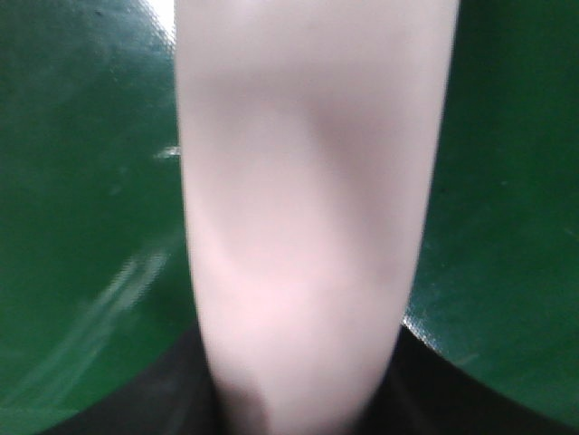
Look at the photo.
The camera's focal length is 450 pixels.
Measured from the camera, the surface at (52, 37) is 11.8 centimeters away.
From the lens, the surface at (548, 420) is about 6.3 centimeters away.
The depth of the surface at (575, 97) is 11.8 centimeters.
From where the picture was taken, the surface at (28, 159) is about 13.2 centimeters away.
